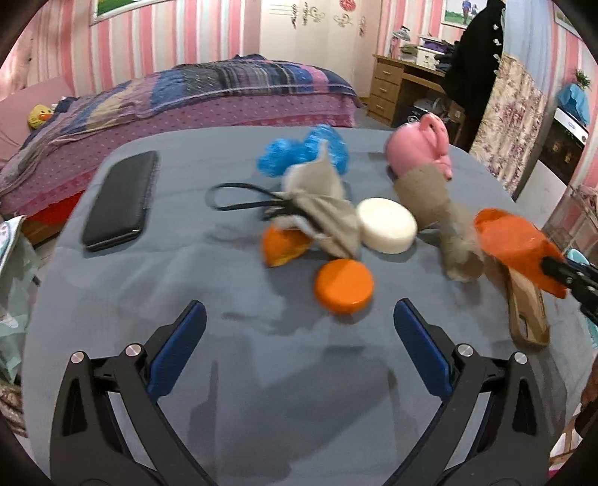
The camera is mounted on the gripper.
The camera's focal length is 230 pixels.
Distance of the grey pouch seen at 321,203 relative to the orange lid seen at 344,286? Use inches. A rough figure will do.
That's roughly 2 inches.
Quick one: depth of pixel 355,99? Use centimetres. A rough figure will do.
Maybe 106 centimetres.
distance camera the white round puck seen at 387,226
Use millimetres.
Around 184 millimetres.
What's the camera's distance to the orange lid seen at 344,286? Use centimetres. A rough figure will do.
Roughly 15 centimetres from the viewpoint.
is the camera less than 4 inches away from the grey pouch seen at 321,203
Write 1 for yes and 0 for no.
0
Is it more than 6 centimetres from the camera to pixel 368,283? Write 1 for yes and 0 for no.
1
